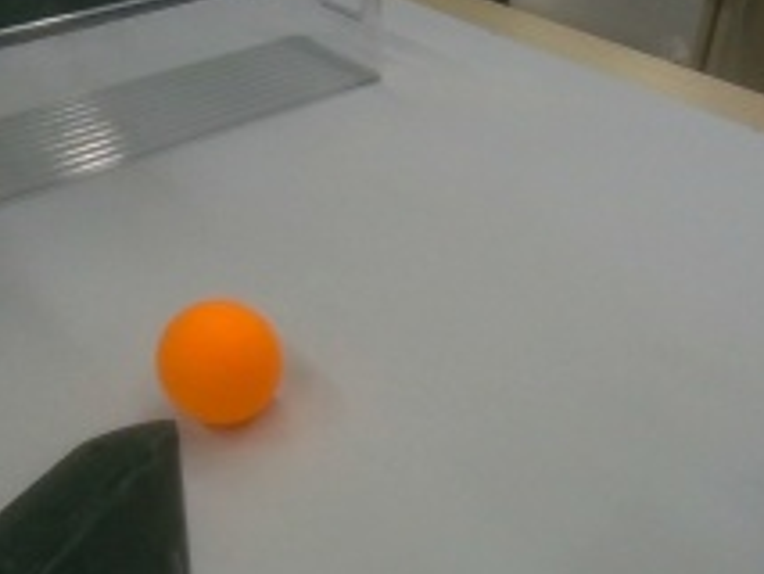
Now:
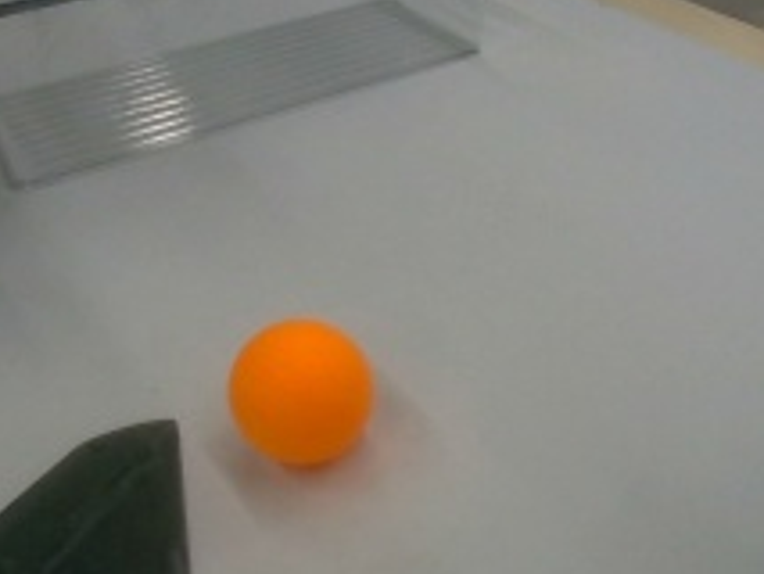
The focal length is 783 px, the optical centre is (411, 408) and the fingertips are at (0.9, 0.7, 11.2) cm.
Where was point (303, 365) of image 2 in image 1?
[221, 339]
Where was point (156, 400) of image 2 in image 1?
[102, 385]
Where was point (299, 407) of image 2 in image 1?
[220, 373]
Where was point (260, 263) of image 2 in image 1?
[187, 267]
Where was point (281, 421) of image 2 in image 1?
[204, 390]
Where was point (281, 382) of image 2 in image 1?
[202, 354]
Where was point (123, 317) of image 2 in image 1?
[67, 317]
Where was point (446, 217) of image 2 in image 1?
[355, 221]
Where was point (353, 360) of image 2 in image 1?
[266, 334]
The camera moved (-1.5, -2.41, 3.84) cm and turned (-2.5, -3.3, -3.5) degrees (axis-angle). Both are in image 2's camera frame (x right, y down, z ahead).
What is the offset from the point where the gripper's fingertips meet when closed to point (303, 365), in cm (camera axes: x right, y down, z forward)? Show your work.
Same point in image 1: (221, 339)
Lens distortion: small
With the camera's turn undone = (221, 339) rotated by (2.5, 3.3, 3.5) degrees = (273, 295)
Disparity in y = 295 - 365 = -70 px
Pixels from centre = 295 - 408 = -113 px
Depth = (focal length * move down - pixels from centre * move ahead) / disparity = (783 * (-2.41) - (-113) * 3.84) / (-70) = (-1887.03 - (-433.92)) / (-70) = -1453.11 / (-70) = 20.8 cm
Right of the camera = (x - centre x) * depth / focal length = (303 - 411) * 20.8 / 783 = -2.9 cm
Down from the camera = (y - centre y) * depth / focal length = (365 - 408) * 20.8 / 783 = -1.1 cm
From the fingertips = (right, down, depth) - fingertips = (-2.9, -1.1, 20.8) - (0.9, 0.7, 11.2) = (-3.8, -1.8, 9.6) cm
Is that point where the fingertips would close? no
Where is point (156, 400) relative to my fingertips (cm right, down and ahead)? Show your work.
Same point in image 1: (102, 385)
Lens distortion: small
With the camera's turn undone = (102, 385) rotated by (2.5, 3.3, 3.5) degrees = (155, 334)
Disparity in y = 334 - 400 = -66 px
Pixels from centre = 334 - 408 = -74 px
Depth = (focal length * move down - pixels from centre * move ahead) / disparity = (783 * (-2.41) - (-74) * 3.84) / (-66) = (-1887.03 - (-284.16)) / (-66) = -1602.87 / (-66) = 24.3 cm
Right of the camera = (x - centre x) * depth / focal length = (156 - 411) * 24.3 / 783 = -7.9 cm
Down from the camera = (y - centre y) * depth / focal length = (400 - 408) * 24.3 / 783 = -0.2 cm
From the fingertips = (right, down, depth) - fingertips = (-7.9, -0.2, 24.3) - (0.9, 0.7, 11.2) = (-8.8, -0.9, 13.1) cm
Is that point where the fingertips would close? no
